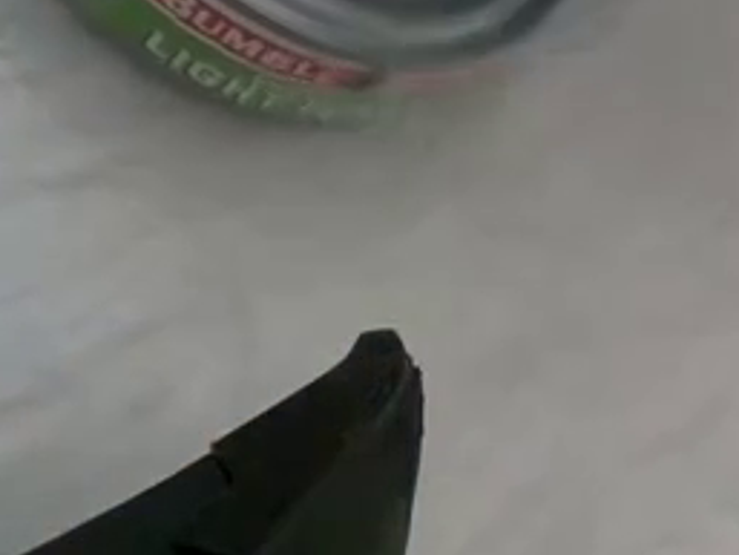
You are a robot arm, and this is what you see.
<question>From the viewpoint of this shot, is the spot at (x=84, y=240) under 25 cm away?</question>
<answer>yep</answer>
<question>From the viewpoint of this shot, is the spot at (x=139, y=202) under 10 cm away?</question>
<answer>nope</answer>
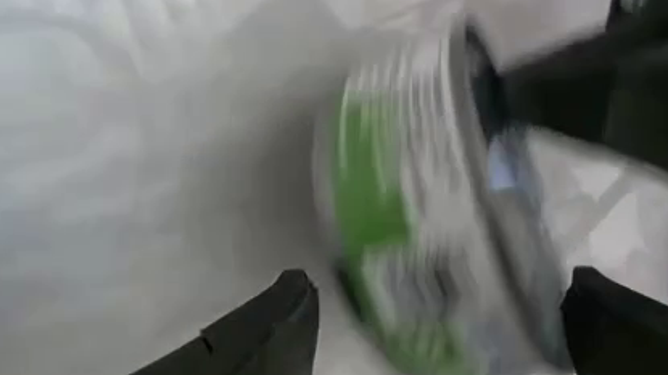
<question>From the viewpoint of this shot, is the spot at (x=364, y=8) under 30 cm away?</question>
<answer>yep</answer>
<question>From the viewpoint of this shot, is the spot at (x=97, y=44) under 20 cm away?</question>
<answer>yep</answer>
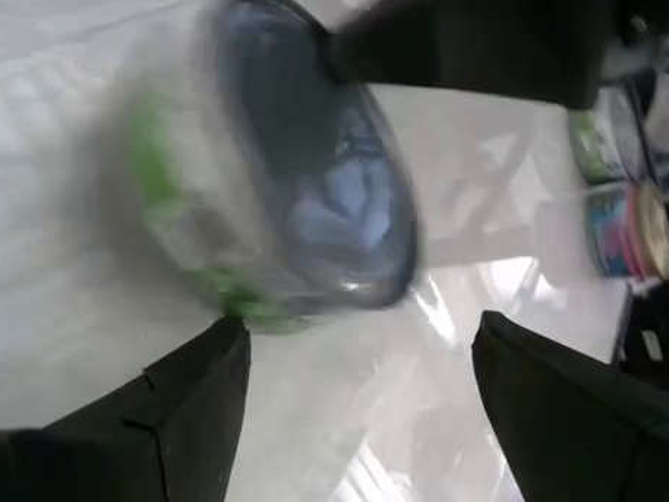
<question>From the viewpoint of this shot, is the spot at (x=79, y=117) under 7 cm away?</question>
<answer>nope</answer>
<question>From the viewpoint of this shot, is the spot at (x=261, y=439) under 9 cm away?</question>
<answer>nope</answer>
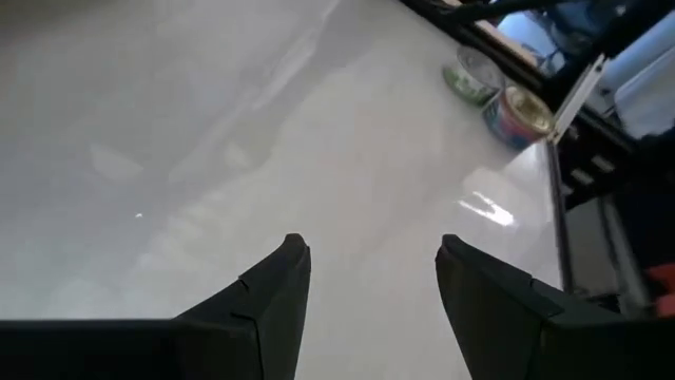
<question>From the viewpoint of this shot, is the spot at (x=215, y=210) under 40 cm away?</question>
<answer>yep</answer>
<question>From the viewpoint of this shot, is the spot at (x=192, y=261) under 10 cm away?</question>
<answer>nope</answer>
